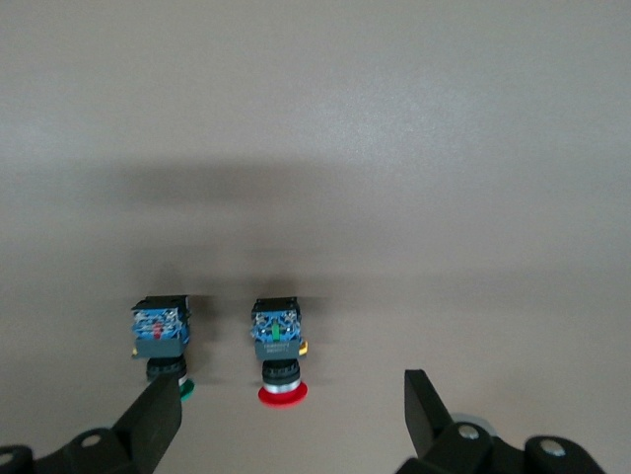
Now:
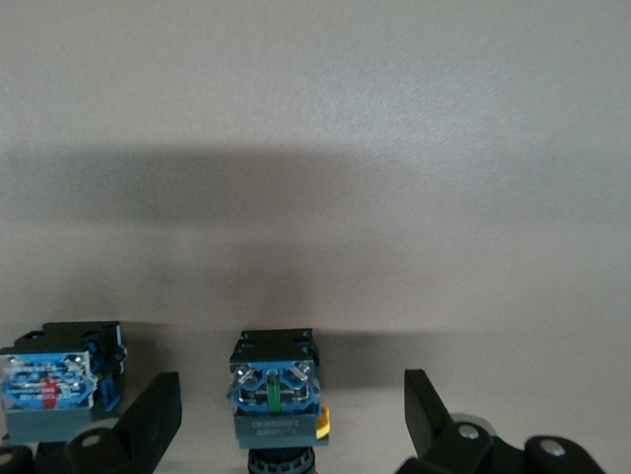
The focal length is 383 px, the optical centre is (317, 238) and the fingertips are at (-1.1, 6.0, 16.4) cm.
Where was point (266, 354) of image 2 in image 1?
[271, 308]
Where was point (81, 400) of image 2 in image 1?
[173, 334]
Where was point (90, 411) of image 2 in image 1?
[178, 340]
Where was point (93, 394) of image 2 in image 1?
[179, 331]
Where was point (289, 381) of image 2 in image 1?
[283, 322]
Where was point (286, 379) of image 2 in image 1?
[282, 321]
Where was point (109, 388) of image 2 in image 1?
[184, 332]
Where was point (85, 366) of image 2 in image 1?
[175, 316]
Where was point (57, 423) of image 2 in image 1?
[161, 346]
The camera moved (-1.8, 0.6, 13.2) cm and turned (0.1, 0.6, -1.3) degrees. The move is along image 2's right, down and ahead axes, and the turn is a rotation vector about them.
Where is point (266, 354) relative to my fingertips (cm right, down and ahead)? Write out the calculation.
Match in image 1: (271, 308)
Lens distortion: small
Corrected for the turn = (271, 308) rotated by (-0.1, -0.6, 1.3) degrees = (265, 308)
Disparity in y = 308 - 354 = -46 px
Pixels from centre = 308 - 238 = 70 px
Depth = (focal length * move down - pixels from centre * move ahead) / disparity = (383 * 0.6 - 70 * 13.2) / (-46) = (229.8 - 924) / (-46) = -694.2 / (-46) = 15.1 cm
Right of the camera = (x - centre x) * depth / focal length = (266 - 317) * 15.1 / 383 = -2.0 cm
Down from the camera = (y - centre y) * depth / focal length = (354 - 238) * 15.1 / 383 = 4.6 cm
From the fingertips = (right, down, depth) - fingertips = (-2.0, 4.6, 15.1) - (-1.1, 6.0, 16.4) = (-0.9, -1.4, -1.3) cm
Is that point where the fingertips would close? maybe
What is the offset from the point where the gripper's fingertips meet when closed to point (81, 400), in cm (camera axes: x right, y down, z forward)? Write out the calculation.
Match in image 1: (173, 334)
Lens distortion: small
Corrected for the turn = (173, 334) rotated by (-0.1, -0.6, 1.3) degrees = (166, 332)
Disparity in x = 166 - 81 = 85 px
Pixels from centre = 166 - 317 = -151 px
Depth = (focal length * move right - pixels from centre * move ahead) / disparity = (383 * (-1.8) - (-151) * 13.2) / 85 = (-689.4 - (-1993.2)) / 85 = 1303.8 / 85 = 15.3 cm
Right of the camera ~ -9.6 cm
Down from the camera ~ 6.5 cm
From the fingertips = (right, down, depth) - fingertips = (-9.6, 6.5, 15.3) - (-1.1, 6.0, 16.4) = (-8.5, 0.5, -1.1) cm
Is that point where the fingertips would close? no
